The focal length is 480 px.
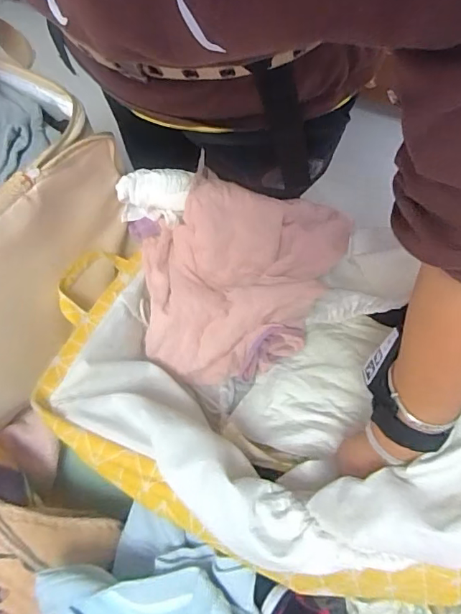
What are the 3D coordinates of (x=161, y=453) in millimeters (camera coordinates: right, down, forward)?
(-57, 116, 456)

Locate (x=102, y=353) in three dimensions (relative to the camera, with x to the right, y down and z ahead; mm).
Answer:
(-138, 40, 560)

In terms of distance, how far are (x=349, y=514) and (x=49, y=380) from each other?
1.058 feet

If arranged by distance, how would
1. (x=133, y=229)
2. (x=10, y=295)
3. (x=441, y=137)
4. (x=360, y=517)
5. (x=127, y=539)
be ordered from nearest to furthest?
(x=441, y=137) < (x=360, y=517) < (x=10, y=295) < (x=127, y=539) < (x=133, y=229)

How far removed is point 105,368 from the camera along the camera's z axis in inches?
22.25

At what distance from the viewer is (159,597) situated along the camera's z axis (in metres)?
0.491

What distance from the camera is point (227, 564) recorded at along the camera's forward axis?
0.496m

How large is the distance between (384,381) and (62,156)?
375 mm

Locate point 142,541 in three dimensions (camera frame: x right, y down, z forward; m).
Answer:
(-0.087, 0.230, 0.574)

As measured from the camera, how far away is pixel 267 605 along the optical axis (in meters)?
0.495

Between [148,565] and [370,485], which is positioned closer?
[370,485]

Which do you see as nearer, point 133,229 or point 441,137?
point 441,137

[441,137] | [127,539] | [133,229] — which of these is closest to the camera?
[441,137]

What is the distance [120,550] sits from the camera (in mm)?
591

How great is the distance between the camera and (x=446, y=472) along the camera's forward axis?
39.1 cm

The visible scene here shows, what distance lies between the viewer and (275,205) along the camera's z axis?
589 mm

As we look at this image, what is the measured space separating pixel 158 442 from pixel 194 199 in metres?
0.272

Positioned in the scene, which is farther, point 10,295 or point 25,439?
point 25,439

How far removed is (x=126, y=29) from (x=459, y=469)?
0.381 metres

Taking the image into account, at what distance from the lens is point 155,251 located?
0.625 metres

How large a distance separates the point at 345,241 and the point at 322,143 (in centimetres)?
17.6

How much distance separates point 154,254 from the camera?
625 mm

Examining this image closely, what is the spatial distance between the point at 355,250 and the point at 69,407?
1.189 ft
